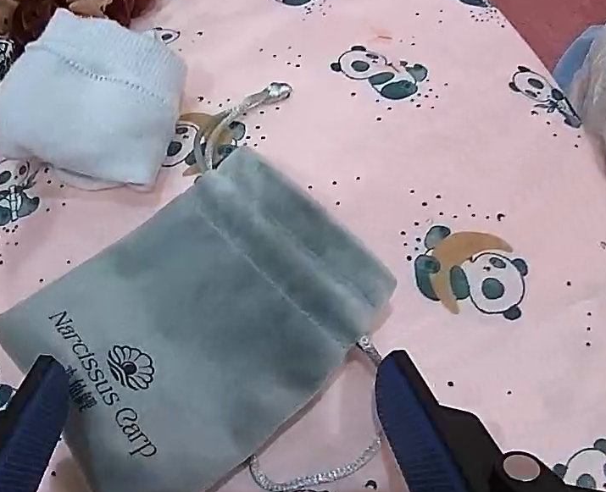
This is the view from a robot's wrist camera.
(1) From where this photo was taken, how far away is the spot at pixel (497, 429)?
Solution: 12.6 cm.
(2) From the camera's point of view, which is nearer: the spot at pixel (419, 433) or the spot at pixel (447, 177)?
Solution: The spot at pixel (419, 433).
(3) Now find how far the spot at pixel (119, 417) is from the spot at pixel (364, 329).
Solution: 6.5 cm.
(4) What's the as-the-crow-flies distance from the spot at pixel (447, 177) to the spot at pixel (257, 169)?
Solution: 6.5 cm.
(5) What depth would a depth sensor at the camera report for the spot at pixel (119, 417)?
Solution: 11.9 cm.
(6) How far back from the lens is the spot at pixel (354, 56)?
Solution: 20.2 cm.
(7) How far does the spot at pixel (257, 169) lie from the point of view of this shot?
Solution: 14.8 cm.
